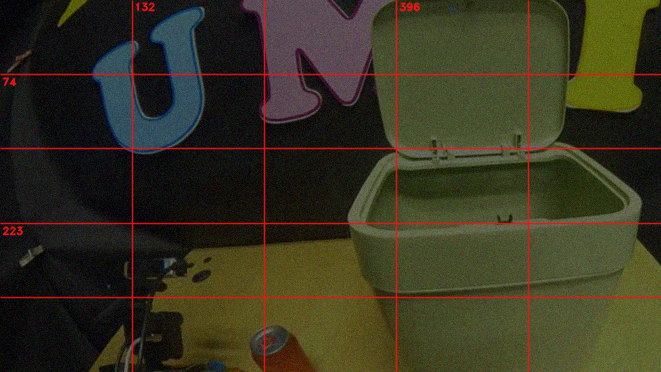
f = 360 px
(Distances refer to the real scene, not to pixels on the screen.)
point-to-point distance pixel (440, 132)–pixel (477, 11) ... 14.8 centimetres.
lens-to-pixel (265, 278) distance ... 71.1 centimetres.
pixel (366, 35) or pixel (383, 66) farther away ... Pixel (366, 35).
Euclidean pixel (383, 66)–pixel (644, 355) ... 50.6 centimetres.
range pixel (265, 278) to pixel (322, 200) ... 22.2 centimetres.
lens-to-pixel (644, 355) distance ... 24.8 centimetres.
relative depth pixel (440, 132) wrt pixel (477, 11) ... 7.1 centimetres.
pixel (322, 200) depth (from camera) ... 69.7 centimetres.
